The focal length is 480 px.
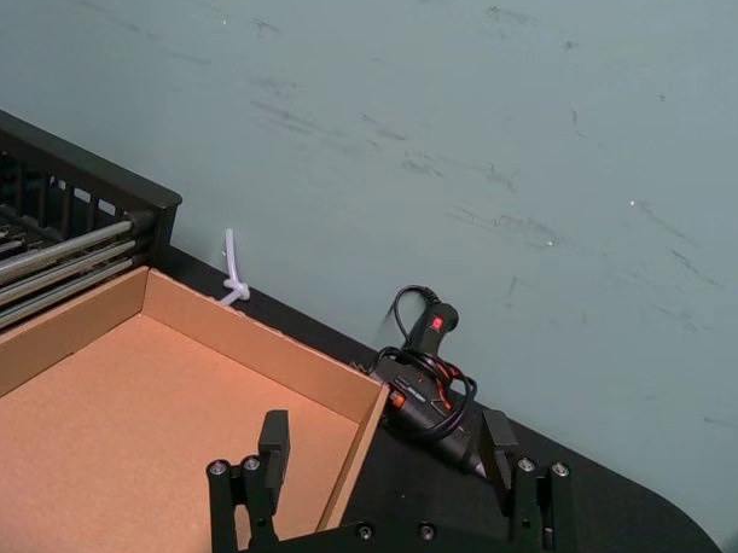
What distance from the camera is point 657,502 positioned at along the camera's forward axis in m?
0.389

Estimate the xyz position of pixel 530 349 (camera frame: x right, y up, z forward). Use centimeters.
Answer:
(13.7, -6.2, 40.1)

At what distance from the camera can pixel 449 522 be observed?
29.5 centimetres

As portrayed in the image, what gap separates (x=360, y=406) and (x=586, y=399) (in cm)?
20.2

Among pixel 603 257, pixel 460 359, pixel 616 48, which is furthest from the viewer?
pixel 460 359

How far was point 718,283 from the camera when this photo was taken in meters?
0.345

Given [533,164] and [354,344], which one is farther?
[354,344]

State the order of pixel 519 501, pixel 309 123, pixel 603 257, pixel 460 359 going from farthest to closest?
pixel 460 359
pixel 309 123
pixel 603 257
pixel 519 501

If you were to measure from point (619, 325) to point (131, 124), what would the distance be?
463mm

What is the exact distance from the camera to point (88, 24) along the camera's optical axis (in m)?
0.424

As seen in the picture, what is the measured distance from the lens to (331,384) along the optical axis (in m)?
0.337

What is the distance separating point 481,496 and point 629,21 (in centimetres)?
33.1

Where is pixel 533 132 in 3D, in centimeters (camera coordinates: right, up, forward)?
(11.9, 10.5, 34.5)

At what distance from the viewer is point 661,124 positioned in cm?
32.1

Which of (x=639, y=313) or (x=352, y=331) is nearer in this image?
(x=639, y=313)

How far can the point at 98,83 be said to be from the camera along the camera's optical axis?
44.1cm

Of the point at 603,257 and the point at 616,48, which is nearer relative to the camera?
the point at 616,48

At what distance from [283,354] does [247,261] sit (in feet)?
0.466

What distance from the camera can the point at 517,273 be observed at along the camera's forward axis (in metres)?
0.383

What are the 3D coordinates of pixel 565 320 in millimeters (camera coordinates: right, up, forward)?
(160, -36, 385)

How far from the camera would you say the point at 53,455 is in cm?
24.2

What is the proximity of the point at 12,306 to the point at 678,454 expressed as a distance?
495 millimetres

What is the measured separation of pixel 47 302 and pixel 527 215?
1.076 feet
